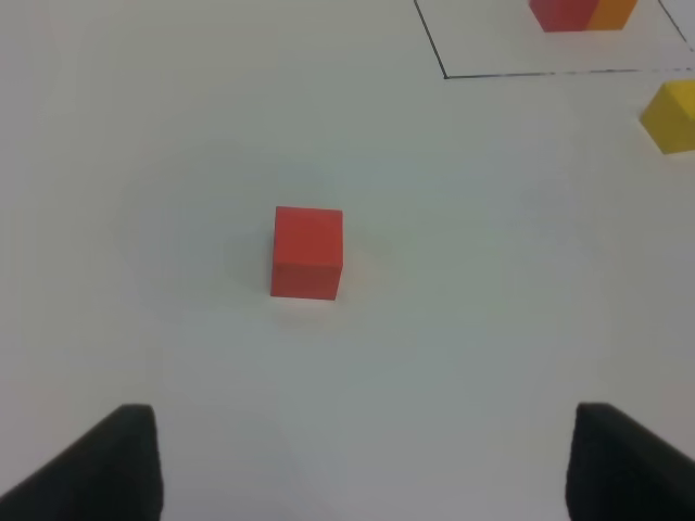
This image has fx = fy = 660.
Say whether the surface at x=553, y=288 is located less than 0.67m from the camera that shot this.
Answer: yes
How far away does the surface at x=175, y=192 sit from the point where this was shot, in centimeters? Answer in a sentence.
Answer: The distance from the camera to the surface at x=175, y=192 is 43.4cm.
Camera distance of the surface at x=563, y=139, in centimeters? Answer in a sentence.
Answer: The camera sees the surface at x=563, y=139 at a depth of 51.4cm.
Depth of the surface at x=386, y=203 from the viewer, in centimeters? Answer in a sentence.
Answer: The surface at x=386, y=203 sits 45.4cm from the camera.
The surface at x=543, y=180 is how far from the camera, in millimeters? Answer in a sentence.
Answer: From where the picture was taken, the surface at x=543, y=180 is about 486mm away.
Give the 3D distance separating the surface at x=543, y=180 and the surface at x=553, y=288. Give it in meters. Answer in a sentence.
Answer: The actual distance between the surface at x=543, y=180 and the surface at x=553, y=288 is close to 0.094m.
